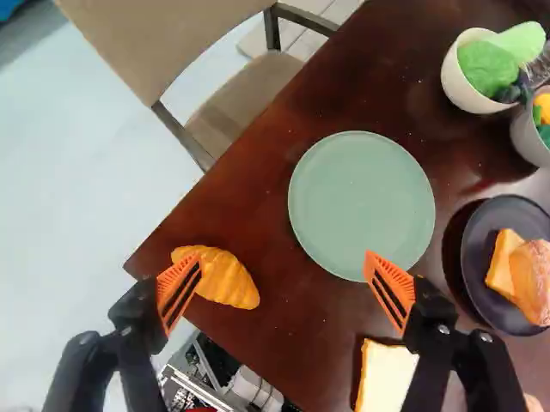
> Of the two, the croissant at <227, 282> and the dark plate at <477, 248>, which is closest to the camera?
The croissant.
> What's the 3D distance the table at <288, 342> to the dark plate at <477, 248>?
374 millimeters.
> Next, the distance between the spot at pixel <162, 137> and the spot at pixel <127, 251>.
626 millimeters.
> How far back from the lens is the spot at pixel <196, 302>?
311 millimeters.
> Which one is deeper in the image, the table at <288, 342> or the spot at pixel <109, 192>?
The spot at pixel <109, 192>.
> the depth at the empty green plate at <361, 206>?
357 millimeters.
> How far is the pale bowl at <460, 79> from where the picture was taken?
356 millimeters.
